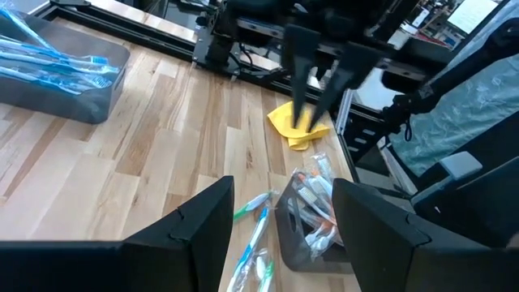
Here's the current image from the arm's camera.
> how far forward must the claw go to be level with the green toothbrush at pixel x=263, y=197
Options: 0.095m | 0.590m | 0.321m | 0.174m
0.321m
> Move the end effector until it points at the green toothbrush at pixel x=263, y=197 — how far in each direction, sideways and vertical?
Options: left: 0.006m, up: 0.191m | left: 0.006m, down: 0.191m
left: 0.006m, down: 0.191m
